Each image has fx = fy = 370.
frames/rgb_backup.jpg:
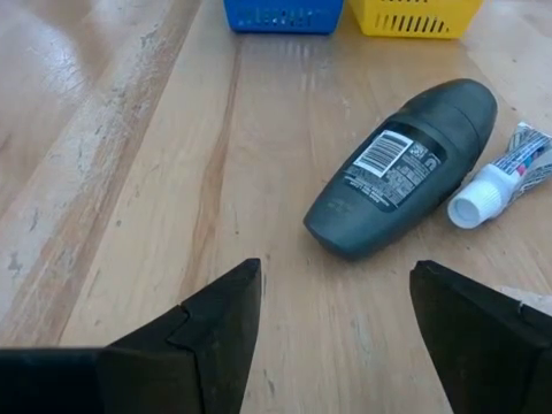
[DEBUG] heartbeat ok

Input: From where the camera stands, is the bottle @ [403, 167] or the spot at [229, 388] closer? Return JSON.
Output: {"answer": "spot at [229, 388]"}
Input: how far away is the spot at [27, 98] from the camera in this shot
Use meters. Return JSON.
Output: {"answer_m": 0.241}
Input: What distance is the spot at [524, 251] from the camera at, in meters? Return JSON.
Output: {"answer_m": 0.157}
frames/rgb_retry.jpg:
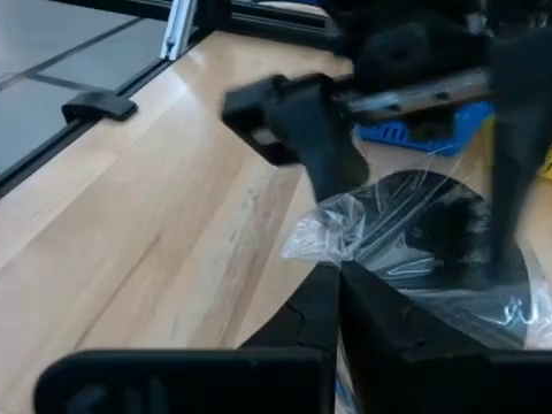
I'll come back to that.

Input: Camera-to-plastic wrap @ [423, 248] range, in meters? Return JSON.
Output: {"answer_m": 0.135}
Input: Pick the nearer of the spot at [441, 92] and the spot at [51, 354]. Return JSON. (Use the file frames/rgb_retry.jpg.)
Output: {"answer": "spot at [441, 92]"}
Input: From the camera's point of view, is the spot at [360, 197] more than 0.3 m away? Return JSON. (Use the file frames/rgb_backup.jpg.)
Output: {"answer": false}
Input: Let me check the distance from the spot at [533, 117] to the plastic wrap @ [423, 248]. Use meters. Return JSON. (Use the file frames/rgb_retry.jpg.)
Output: {"answer_m": 0.055}
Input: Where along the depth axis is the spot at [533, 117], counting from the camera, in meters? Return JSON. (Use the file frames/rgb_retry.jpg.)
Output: {"answer_m": 0.110}
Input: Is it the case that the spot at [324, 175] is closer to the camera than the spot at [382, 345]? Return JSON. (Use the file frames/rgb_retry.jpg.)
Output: {"answer": false}
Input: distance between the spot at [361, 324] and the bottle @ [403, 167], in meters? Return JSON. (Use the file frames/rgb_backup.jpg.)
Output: {"answer_m": 0.063}
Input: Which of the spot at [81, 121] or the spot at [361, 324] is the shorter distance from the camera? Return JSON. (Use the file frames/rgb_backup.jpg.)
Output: {"answer": "spot at [361, 324]"}
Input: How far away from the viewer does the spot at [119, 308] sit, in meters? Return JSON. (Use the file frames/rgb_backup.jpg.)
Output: {"answer_m": 0.140}
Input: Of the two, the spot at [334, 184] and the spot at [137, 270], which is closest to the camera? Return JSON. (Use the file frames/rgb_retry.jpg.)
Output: {"answer": "spot at [334, 184]"}
